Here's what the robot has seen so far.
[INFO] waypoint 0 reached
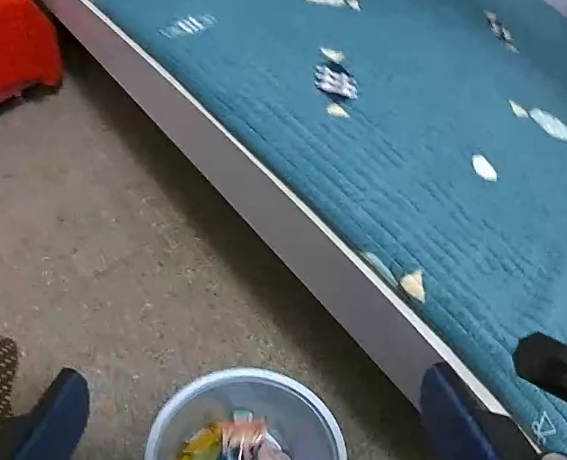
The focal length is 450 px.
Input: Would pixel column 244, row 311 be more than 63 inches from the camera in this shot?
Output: nope
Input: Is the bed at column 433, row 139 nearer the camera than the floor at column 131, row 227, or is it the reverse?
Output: the bed
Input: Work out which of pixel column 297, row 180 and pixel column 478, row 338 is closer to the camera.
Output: pixel column 478, row 338
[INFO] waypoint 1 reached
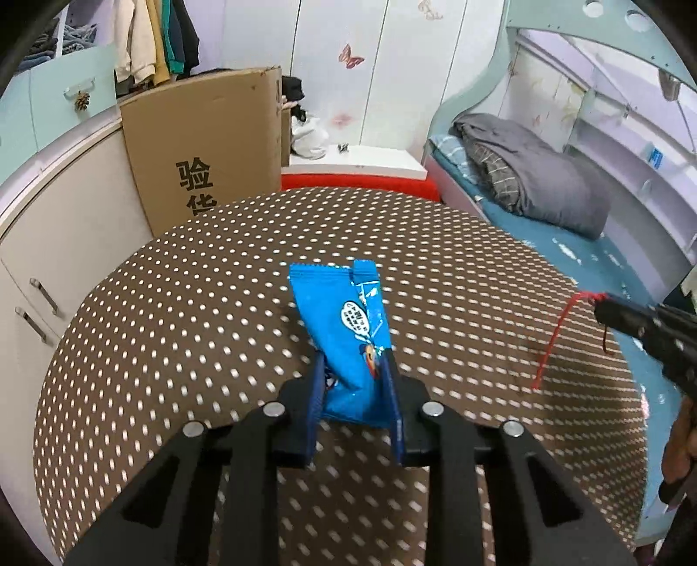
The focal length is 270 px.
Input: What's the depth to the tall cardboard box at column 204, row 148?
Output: about 22.2 inches
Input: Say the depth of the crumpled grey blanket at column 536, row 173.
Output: about 32.7 inches
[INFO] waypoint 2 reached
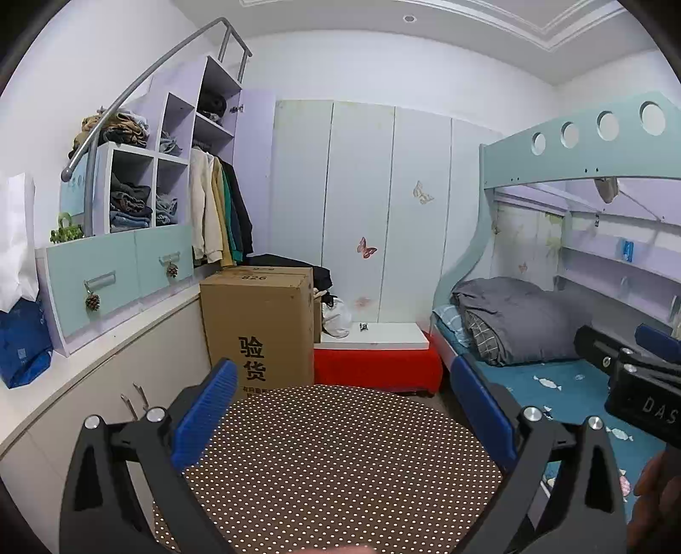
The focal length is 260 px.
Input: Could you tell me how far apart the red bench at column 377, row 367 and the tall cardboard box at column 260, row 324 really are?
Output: about 29.9 inches
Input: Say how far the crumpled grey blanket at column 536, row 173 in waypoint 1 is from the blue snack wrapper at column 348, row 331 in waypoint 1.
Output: about 45.5 inches
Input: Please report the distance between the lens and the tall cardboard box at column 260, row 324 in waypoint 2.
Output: about 39.6 inches
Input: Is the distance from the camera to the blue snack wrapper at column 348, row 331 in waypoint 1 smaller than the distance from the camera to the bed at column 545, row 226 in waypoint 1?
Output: yep
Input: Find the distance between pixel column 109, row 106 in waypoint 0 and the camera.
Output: about 44.4 inches
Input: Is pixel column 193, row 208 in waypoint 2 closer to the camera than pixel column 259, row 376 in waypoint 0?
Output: nope
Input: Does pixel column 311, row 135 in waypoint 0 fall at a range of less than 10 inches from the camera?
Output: nope
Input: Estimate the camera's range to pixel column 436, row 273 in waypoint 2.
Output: about 66.5 inches
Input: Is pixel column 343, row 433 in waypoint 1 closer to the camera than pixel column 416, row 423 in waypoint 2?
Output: yep
